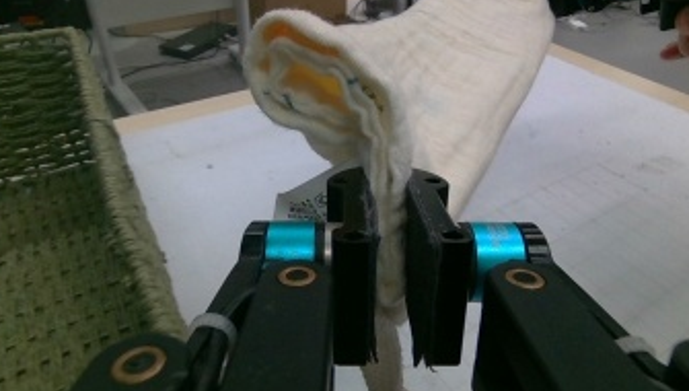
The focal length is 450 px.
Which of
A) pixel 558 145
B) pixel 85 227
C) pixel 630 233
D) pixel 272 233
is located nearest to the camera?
pixel 272 233

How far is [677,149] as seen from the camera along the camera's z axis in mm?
454

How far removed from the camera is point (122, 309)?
271mm

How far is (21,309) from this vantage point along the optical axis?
0.878 ft

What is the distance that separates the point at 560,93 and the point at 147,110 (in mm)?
1646

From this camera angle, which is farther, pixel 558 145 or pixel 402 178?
pixel 558 145

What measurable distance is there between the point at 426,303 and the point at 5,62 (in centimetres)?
36.2

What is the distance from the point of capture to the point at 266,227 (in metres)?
0.09

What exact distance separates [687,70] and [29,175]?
2.92 meters

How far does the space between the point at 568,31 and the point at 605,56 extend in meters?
0.40

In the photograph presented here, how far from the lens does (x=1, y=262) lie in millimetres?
295

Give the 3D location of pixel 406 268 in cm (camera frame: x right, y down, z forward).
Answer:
(1.3, 1.5, 9.5)

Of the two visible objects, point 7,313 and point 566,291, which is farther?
point 7,313

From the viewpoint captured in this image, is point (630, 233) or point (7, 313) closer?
point (7, 313)

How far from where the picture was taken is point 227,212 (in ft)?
1.16

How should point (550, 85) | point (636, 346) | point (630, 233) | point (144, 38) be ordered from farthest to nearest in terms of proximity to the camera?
point (144, 38) > point (550, 85) > point (630, 233) > point (636, 346)

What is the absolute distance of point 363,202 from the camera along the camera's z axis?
0.09m

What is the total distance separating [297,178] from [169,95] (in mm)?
1698

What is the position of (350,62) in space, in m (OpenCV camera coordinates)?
(0.001, -0.030, 0.101)

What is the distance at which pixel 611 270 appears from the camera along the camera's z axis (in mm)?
321

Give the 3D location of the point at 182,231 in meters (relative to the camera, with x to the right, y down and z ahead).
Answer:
(-0.123, 0.027, 0.336)

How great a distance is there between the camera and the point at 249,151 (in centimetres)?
42.1

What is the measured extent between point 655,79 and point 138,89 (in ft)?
8.14
